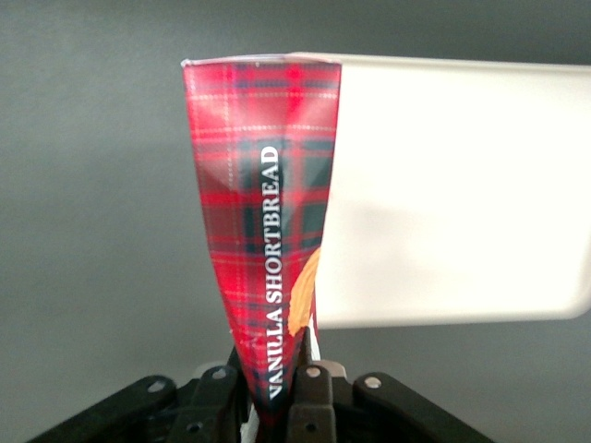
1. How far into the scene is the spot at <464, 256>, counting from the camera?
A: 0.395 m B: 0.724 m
A
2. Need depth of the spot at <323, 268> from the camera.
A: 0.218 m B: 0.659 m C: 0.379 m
C
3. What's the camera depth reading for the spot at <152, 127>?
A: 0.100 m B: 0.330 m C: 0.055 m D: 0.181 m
B
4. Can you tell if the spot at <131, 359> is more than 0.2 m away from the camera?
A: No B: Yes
B
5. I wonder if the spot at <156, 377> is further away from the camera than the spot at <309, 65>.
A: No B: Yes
B
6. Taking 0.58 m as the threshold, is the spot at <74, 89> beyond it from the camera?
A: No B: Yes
A
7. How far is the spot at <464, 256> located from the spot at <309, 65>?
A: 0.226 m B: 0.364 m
B
